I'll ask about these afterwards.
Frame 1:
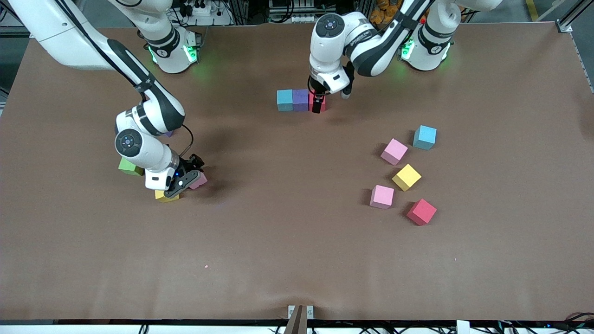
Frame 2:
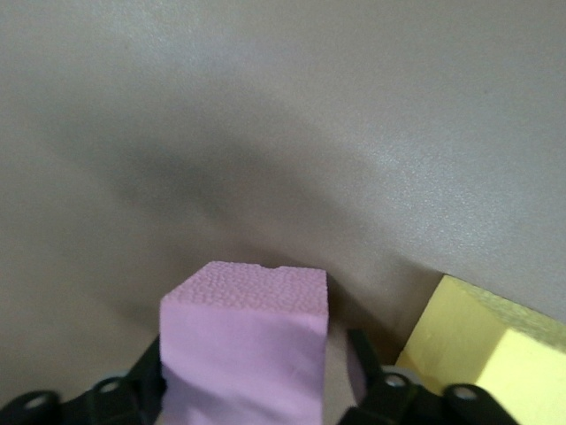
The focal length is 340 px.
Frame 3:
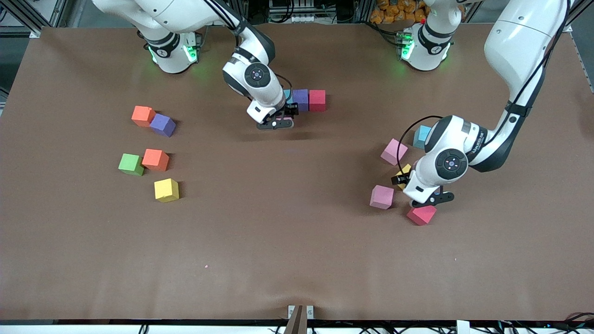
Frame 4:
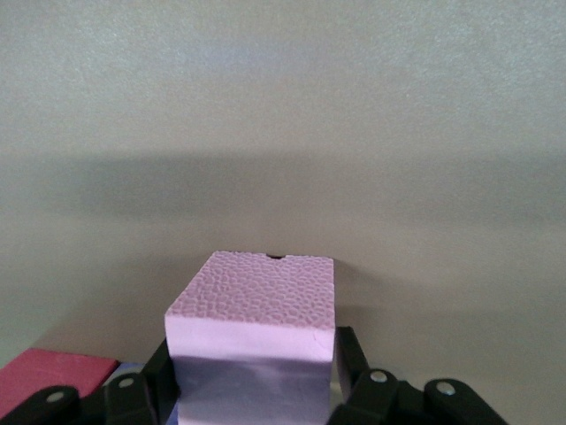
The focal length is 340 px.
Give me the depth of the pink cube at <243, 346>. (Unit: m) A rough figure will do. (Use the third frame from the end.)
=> 0.11
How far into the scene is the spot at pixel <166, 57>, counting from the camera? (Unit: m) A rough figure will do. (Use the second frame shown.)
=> 0.17
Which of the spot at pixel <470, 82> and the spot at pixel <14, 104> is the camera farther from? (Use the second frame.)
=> spot at pixel <14, 104>
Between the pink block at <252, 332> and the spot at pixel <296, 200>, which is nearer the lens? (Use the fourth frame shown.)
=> pink block at <252, 332>
